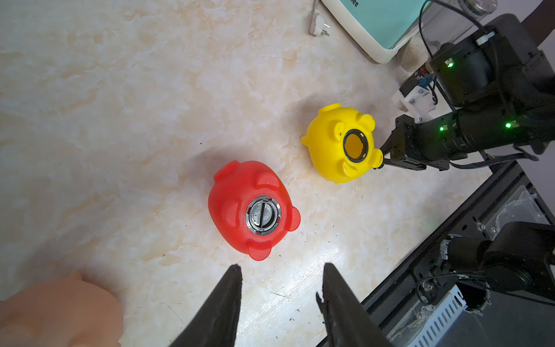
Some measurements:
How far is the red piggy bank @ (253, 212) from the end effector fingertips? 5.5 inches, roughly.
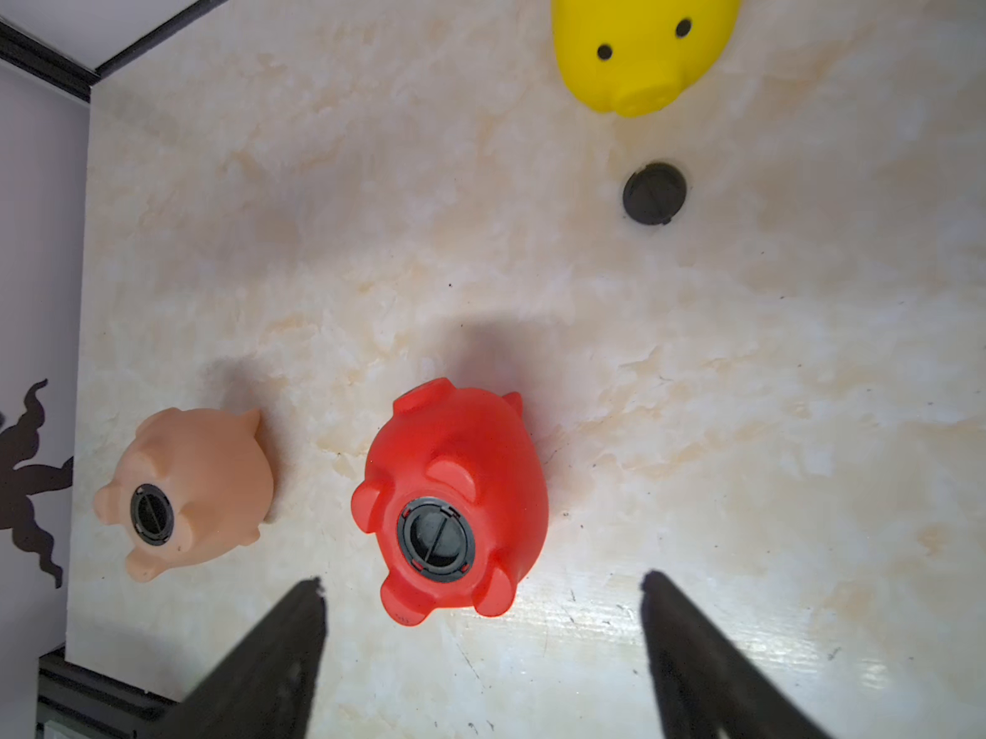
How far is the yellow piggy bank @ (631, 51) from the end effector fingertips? 9.5 inches, roughly.
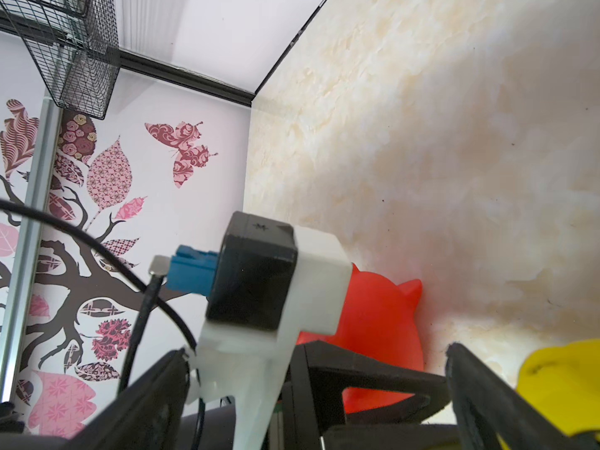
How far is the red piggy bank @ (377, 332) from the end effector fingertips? 4.9 inches, roughly.
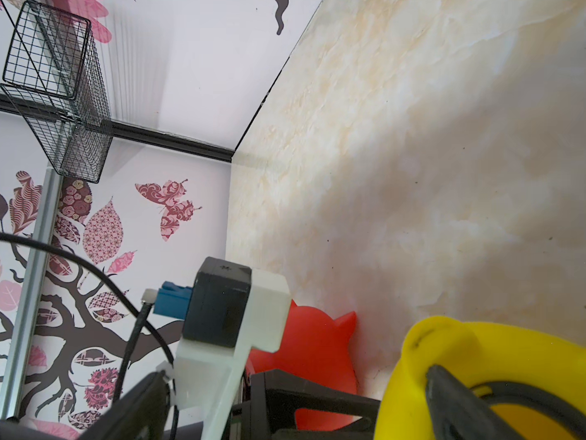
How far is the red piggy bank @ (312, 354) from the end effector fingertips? 5.6 inches, roughly.
